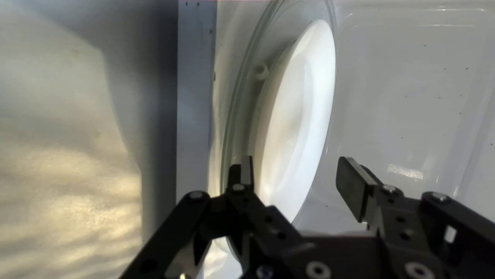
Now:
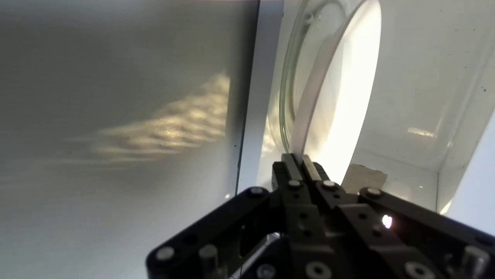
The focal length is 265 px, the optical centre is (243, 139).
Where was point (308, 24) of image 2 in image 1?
[260, 81]
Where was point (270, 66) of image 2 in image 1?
[203, 155]
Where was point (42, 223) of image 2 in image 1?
out of view
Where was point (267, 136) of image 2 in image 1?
[210, 253]
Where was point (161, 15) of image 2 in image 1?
out of view
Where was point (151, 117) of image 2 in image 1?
out of view
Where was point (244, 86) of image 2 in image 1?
[171, 176]
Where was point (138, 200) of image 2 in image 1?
out of view
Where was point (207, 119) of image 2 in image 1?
[100, 253]
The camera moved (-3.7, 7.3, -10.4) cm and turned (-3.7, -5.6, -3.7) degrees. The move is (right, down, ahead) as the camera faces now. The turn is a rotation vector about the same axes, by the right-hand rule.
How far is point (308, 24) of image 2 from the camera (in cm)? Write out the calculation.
Match in image 1: (260, 81)
Lens distortion: small
Corrected for the turn = (260, 81) rotated by (3.7, 5.6, 3.7) degrees = (291, 64)
Shift in y = 64 - 24 = 40 px
Pixels from centre = 64 - 139 = -75 px
Depth = (focal length · move down - pixels from centre · move ahead) / shift = (265 · 7.3 - (-75) · (-10.4)) / 40 = (1934.5 - 780) / 40 = 1154.5 / 40 = 28.9 cm
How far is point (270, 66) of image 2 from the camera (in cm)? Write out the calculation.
Match in image 1: (203, 155)
Lens distortion: small
Corrected for the turn = (203, 155) rotated by (3.7, 5.6, 3.7) degrees = (229, 136)
Shift in y = 136 - 66 = 70 px
Pixels from centre = 136 - 139 = -3 px
Depth = (focal length · move down - pixels from centre · move ahead) / shift = (265 · 7.3 - (-3) · (-10.4)) / 70 = (1934.5 - 31.2) / 70 = 1903.3 / 70 = 27.2 cm
